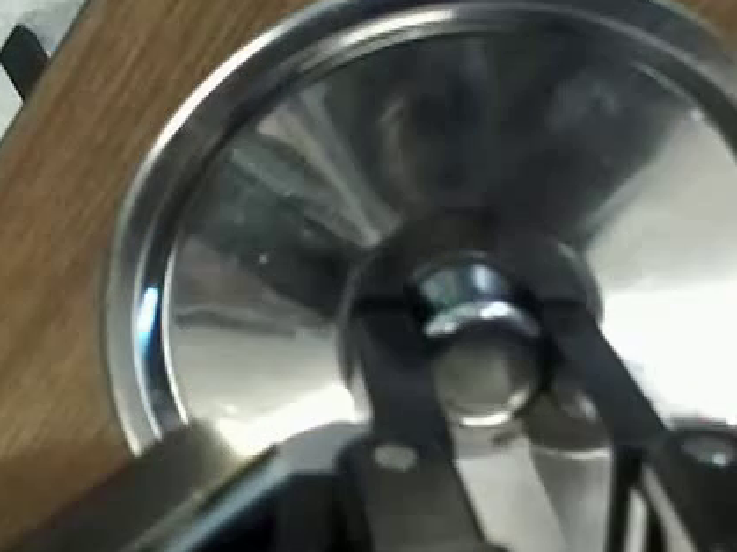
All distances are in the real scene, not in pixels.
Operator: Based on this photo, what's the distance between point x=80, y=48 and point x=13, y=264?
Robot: 1.7 in
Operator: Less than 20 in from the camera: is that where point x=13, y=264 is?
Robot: yes
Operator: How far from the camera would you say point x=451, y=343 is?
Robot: 6.3 in
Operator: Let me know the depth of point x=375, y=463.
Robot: 4.9 in
